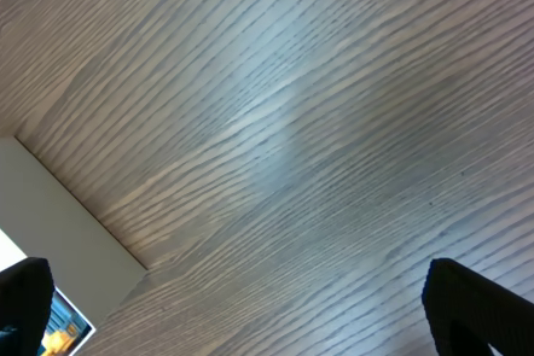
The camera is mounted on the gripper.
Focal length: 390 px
(1) To center the gripper on the container seen at (30, 205), go left or right? Answer in a sentence.
Solution: That's left.
(2) i need the depth for the container seen at (30, 205)
Answer in a sentence.
Solution: The depth is 0.335 m.
